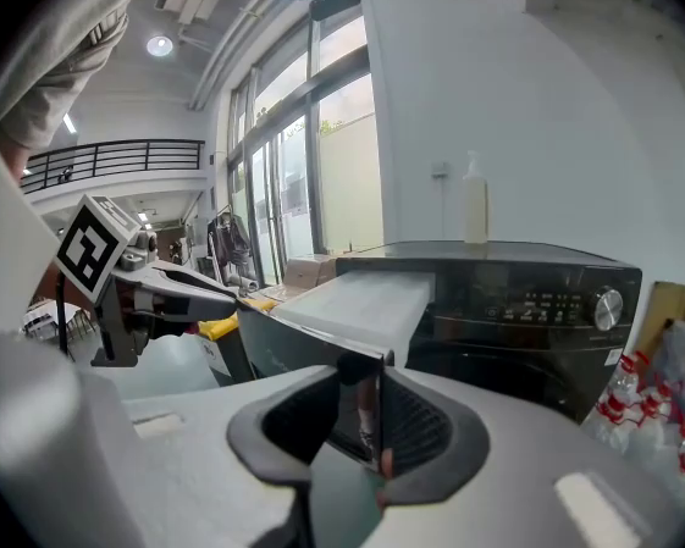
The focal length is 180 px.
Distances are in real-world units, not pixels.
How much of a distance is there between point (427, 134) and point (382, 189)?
0.42 meters

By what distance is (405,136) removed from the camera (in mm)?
918

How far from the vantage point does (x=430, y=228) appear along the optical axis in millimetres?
962

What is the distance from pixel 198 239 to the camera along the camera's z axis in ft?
12.52

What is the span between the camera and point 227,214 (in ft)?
8.50

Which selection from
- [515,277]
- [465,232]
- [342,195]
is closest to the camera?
[515,277]

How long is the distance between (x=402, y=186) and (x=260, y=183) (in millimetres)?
2301

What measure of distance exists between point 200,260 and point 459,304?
4.58 m

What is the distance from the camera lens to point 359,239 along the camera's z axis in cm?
164.8

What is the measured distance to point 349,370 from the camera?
102 millimetres

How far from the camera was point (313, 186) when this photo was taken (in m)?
1.82

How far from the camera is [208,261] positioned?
3.22m

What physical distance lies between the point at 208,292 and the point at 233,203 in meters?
3.80

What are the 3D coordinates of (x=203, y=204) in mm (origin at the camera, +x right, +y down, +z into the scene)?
(-3226, -1600, 3661)

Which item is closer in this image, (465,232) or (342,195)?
(465,232)

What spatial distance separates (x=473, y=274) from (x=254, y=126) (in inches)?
129.85

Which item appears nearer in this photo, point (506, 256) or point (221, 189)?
point (506, 256)

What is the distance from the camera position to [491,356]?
0.21 meters

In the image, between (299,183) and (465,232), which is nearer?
(465,232)

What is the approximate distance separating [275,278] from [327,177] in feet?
5.47

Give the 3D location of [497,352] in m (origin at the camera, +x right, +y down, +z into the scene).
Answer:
(0.231, 0.118, 0.207)

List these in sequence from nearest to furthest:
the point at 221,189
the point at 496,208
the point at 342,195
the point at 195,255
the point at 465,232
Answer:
the point at 465,232 < the point at 496,208 < the point at 342,195 < the point at 221,189 < the point at 195,255

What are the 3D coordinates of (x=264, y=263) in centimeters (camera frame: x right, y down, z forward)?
(-124.4, -17.7, 285.9)
